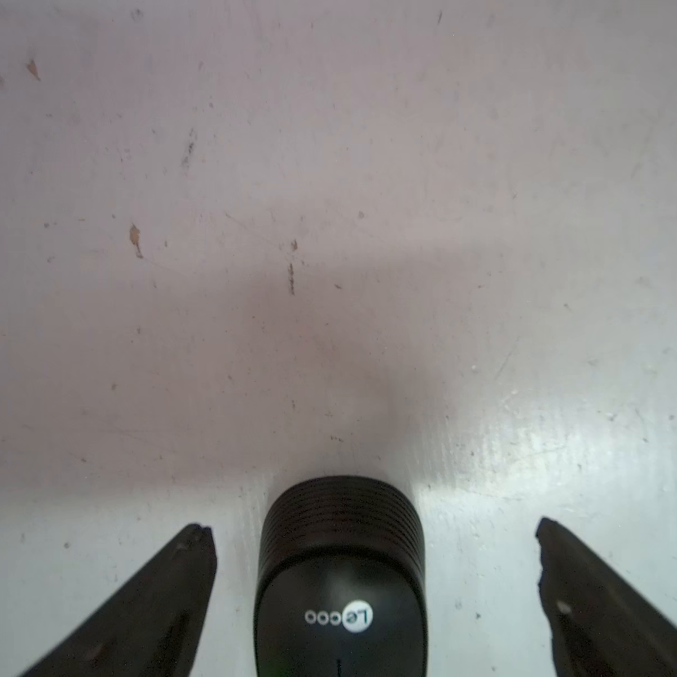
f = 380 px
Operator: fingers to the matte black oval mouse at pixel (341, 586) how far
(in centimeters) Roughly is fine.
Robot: approx. 3 cm
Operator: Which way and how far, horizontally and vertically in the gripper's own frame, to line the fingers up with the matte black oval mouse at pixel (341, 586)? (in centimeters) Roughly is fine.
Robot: left: 1 cm and down: 3 cm
